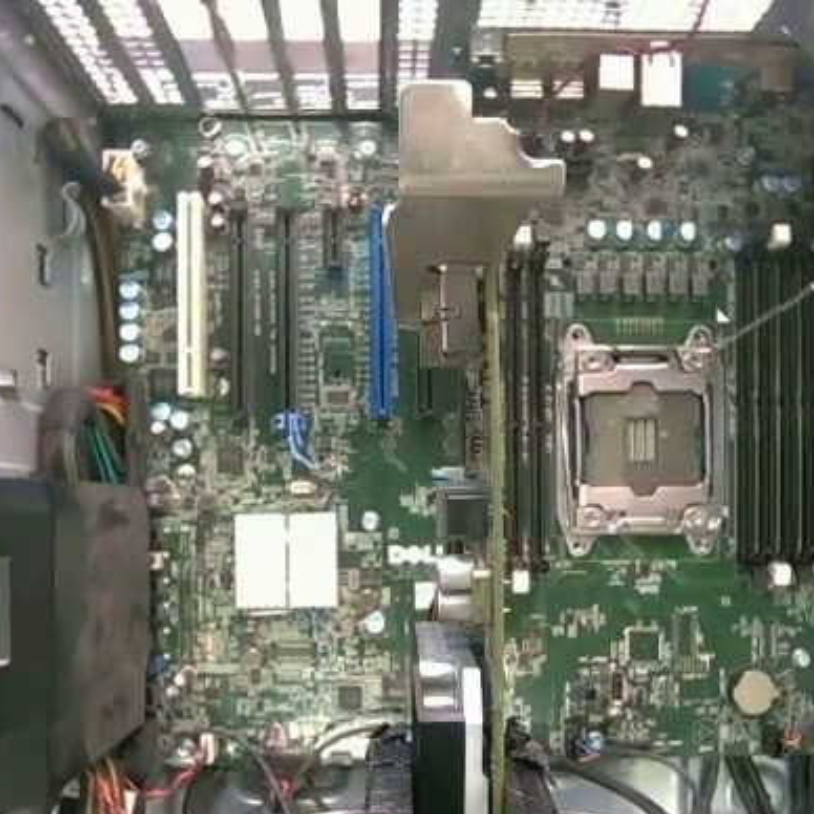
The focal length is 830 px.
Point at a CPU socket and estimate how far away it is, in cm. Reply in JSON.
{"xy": [636, 408], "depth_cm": 36.8}
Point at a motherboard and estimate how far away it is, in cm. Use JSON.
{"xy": [659, 313], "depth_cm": 36.9}
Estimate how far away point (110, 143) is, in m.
0.36
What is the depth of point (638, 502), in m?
0.37
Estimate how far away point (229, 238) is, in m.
0.36
